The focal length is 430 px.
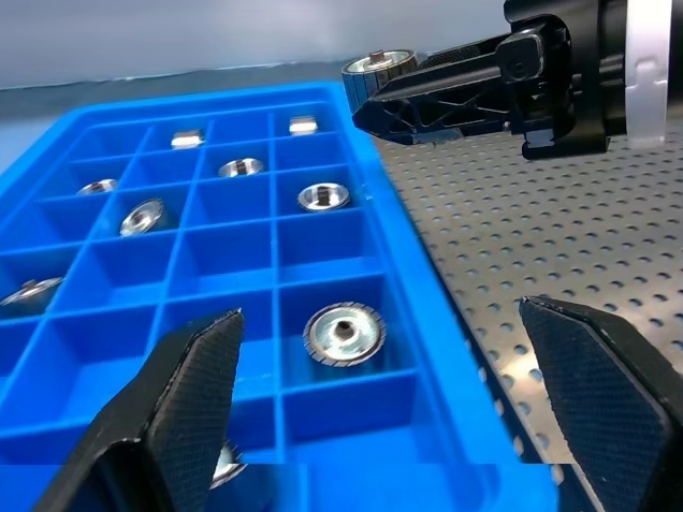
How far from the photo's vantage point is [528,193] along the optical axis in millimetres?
330

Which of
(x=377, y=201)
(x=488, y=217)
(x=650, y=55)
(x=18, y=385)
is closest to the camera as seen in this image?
(x=650, y=55)

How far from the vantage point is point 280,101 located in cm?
36.5

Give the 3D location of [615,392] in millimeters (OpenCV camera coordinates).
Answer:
(46, 23, 70)

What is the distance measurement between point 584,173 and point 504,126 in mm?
236

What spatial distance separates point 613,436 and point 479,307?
16.6cm

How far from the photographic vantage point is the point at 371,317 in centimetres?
19.4

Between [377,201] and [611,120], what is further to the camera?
[377,201]

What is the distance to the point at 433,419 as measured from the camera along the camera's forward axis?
0.469ft

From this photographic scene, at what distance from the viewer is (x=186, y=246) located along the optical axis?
0.775ft

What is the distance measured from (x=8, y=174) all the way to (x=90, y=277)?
10.1 centimetres

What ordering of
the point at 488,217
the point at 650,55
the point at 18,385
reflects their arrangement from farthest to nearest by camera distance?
1. the point at 488,217
2. the point at 18,385
3. the point at 650,55

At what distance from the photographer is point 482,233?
29.0 centimetres

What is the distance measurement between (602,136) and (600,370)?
10.9 cm

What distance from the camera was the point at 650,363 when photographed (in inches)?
2.68

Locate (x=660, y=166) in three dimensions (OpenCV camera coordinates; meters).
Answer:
(0.273, -0.076, 0.360)

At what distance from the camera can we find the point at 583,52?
138 mm

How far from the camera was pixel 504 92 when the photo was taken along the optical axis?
15.7 centimetres

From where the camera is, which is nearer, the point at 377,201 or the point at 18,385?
the point at 18,385

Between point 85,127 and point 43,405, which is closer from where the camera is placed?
point 43,405

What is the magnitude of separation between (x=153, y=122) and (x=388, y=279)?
0.857ft

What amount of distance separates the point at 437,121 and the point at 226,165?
0.594 ft

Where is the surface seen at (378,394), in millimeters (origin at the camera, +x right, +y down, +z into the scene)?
(14, 52, 160)
